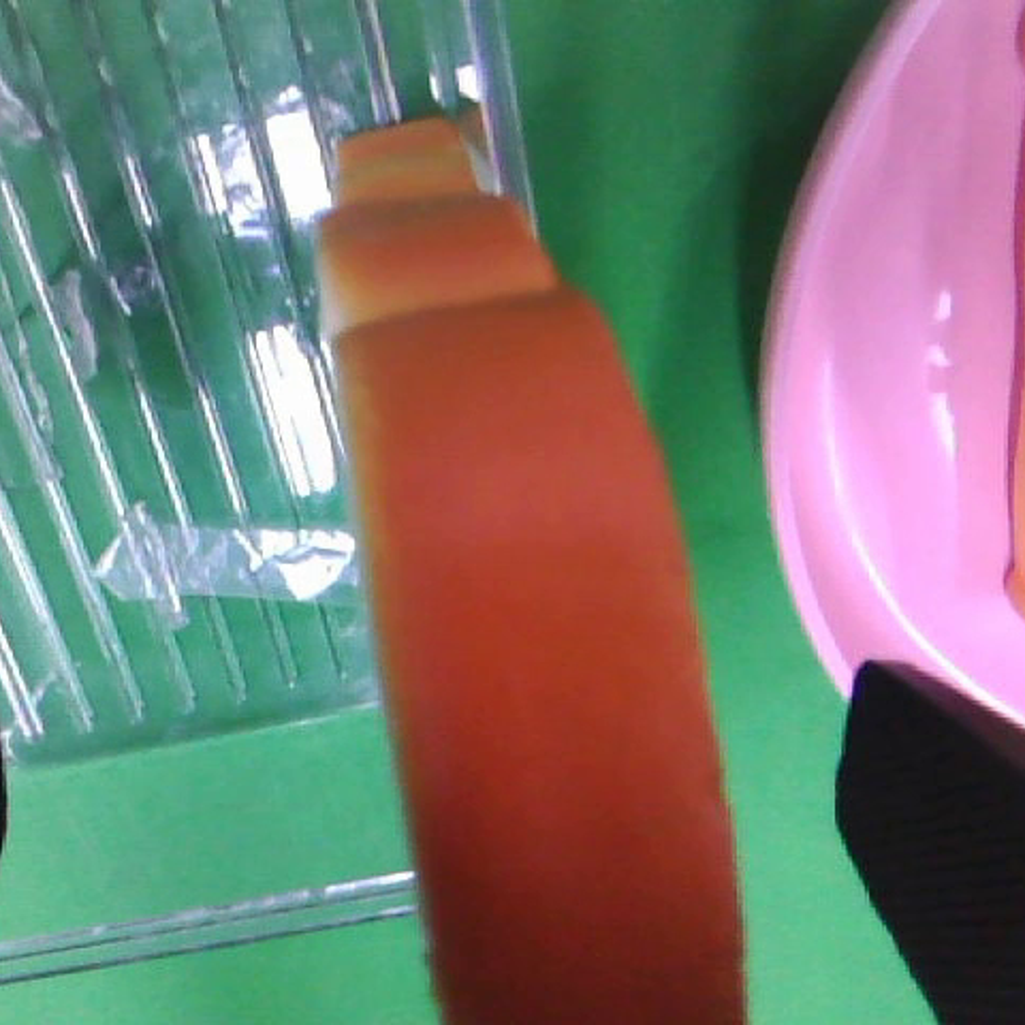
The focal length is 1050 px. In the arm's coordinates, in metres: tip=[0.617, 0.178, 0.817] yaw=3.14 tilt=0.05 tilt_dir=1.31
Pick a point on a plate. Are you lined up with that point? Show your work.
Plate: at (887, 374)
Where the gripper would land: (420, 453)
Offset right in the picture: about 0.083 m
Offset up in the picture: about 0.018 m
Picture right, in the arm's axes = (cos(yaw), sin(yaw)) = (cos(3.14), sin(3.14)) = (-1.000, 0.002)
Picture up, in the arm's axes = (-sin(yaw), cos(yaw)) = (-0.002, -1.000)
Move = offset right * picture right + offset up * picture up = 0.083 * (-1.000, 0.002) + 0.018 * (-0.002, -1.000) = (-0.083, -0.018) m
New position = tip + move = (0.617, 0.178) + (-0.083, -0.018) = (0.534, 0.160) m
Length of the move = sqrt((-0.083)^2 + (-0.018)^2) = 0.085 m
Lined up (within 0.02 m)? 0.085 >= 0.02, so no
